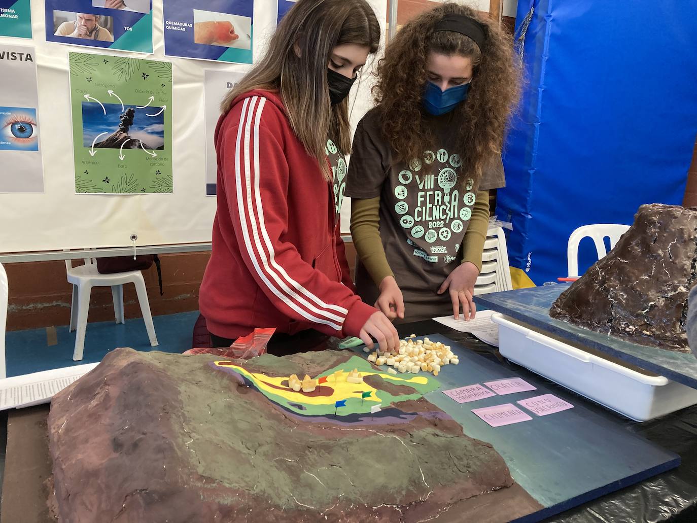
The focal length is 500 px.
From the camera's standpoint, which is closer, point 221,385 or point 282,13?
point 221,385

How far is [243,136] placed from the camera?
3.55ft

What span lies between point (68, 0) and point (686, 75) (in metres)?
3.88

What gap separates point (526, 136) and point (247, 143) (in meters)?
2.76

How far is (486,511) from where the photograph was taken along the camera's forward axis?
0.66 metres

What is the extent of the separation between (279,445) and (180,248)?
207cm

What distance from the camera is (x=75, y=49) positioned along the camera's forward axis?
2.19 m

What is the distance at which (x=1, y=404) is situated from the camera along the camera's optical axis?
2.95 feet

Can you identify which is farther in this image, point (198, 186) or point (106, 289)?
point (106, 289)

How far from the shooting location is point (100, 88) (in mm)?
2270

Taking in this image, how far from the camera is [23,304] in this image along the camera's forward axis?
3.05 m

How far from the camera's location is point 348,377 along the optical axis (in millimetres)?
965

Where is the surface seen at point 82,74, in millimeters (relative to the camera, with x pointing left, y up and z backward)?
(1191, 835, -2219)

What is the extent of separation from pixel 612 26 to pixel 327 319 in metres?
3.25

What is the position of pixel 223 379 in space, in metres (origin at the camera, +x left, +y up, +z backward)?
(0.21, -0.20, -0.82)

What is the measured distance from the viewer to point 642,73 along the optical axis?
3.43 m

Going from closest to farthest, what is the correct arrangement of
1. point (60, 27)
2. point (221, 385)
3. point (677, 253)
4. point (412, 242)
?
point (221, 385)
point (677, 253)
point (412, 242)
point (60, 27)

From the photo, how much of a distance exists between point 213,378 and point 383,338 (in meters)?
0.41

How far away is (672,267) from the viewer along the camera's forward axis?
1.07 metres

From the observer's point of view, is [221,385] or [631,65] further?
[631,65]

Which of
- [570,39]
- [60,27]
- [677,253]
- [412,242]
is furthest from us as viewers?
[570,39]

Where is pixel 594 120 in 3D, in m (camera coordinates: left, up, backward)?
(-1.70, 0.97, -3.42)

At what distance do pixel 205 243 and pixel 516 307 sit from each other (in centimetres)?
188
